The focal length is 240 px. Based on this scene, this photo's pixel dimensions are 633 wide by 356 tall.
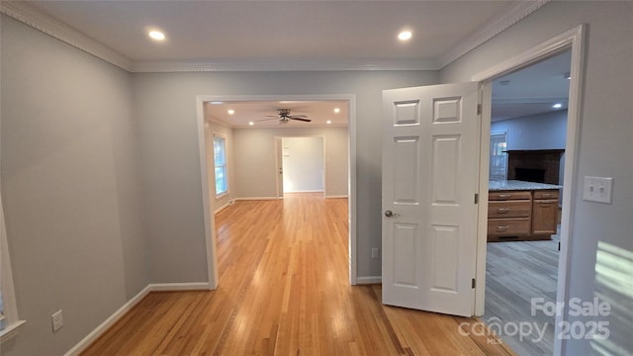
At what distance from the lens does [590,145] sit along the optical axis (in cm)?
125

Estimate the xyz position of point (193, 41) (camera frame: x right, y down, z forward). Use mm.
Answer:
(-1039, -1156, 2064)

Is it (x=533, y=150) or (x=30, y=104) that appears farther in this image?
(x=533, y=150)

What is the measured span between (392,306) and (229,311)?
1.57m

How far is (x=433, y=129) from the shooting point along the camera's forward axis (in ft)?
6.91

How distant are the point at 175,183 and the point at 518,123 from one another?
320 inches

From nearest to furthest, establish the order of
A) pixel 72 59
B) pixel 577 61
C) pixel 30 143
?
pixel 577 61 → pixel 30 143 → pixel 72 59

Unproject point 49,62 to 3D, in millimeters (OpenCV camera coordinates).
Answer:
(-1850, -800, 1697)

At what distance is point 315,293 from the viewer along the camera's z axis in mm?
2605

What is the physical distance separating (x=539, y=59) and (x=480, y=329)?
2.07m

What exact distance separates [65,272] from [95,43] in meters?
1.83

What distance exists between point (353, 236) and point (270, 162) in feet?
19.0

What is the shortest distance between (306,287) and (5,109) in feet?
8.79

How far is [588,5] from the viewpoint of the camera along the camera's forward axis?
125cm

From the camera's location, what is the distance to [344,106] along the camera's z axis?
16.3 ft

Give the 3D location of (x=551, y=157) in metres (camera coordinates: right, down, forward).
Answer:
(5.52, -0.48, 5.75)

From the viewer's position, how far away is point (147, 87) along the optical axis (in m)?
2.51

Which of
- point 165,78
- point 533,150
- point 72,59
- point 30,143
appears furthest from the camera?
point 533,150

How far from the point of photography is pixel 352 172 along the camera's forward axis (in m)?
2.66

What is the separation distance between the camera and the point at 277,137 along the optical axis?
313 inches

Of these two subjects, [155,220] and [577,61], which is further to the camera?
[155,220]

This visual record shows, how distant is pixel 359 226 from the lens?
2734 millimetres

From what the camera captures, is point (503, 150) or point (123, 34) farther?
point (503, 150)
